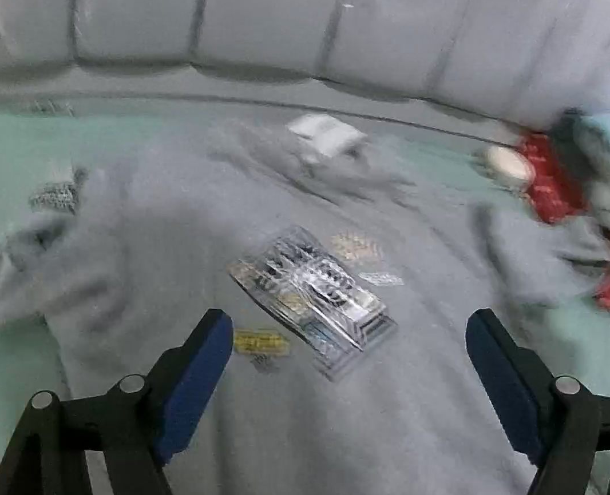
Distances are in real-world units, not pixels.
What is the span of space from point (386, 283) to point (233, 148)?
0.835ft

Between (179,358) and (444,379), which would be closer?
(179,358)

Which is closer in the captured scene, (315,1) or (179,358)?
(179,358)

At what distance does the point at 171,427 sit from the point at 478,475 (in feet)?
0.99

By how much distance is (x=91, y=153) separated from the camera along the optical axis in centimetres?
37.0

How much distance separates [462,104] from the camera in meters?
0.46

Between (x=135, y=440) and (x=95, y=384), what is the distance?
21.8 cm

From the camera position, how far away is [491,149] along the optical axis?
21.83 inches

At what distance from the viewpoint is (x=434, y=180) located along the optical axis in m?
0.51

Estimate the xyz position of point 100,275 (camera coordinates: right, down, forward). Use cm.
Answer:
(-18.5, 2.8, 27.7)

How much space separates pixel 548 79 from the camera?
0.42m

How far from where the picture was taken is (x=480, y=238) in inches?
17.22

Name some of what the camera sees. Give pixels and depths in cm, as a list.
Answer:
- grey sweatshirt (297,415): 25.9 cm

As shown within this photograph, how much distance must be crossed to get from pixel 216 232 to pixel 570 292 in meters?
0.48

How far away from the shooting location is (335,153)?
0.47 m

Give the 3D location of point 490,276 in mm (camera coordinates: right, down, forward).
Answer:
(230, 40, 395)

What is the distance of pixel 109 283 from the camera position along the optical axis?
27.8cm

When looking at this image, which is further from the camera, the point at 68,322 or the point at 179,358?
the point at 68,322
